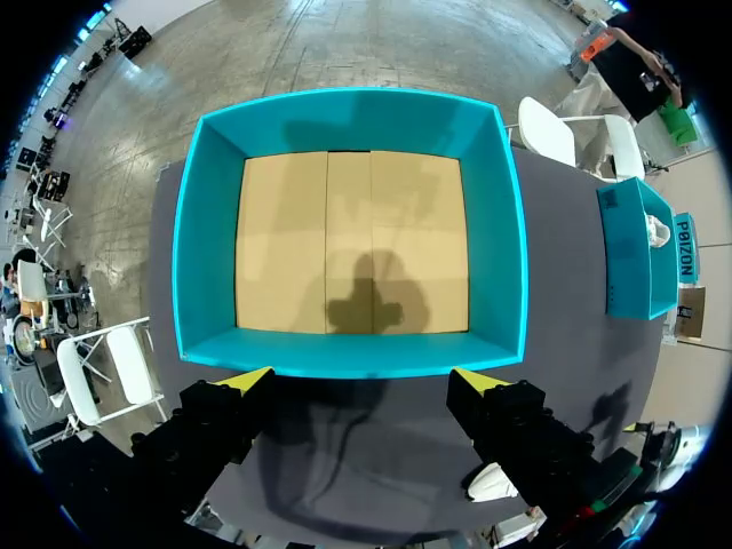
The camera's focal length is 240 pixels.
What is the distance between the camera and the spot at pixel x=556, y=228? Round it. 35 cm
Looking at this photo, what's the depth of the spot at pixel x=375, y=452? Round it. 34 cm
Tell me how much more distant the spot at pixel x=302, y=430 is than the spot at pixel x=328, y=124. Round it. 8 cm
How far does the camera sit from the spot at pixel x=233, y=198? Round it. 32 cm
Estimate the camera's range to the spot at pixel x=235, y=161. Round it. 31 cm
Report the depth value at the spot at pixel x=268, y=471. Round it. 34 cm
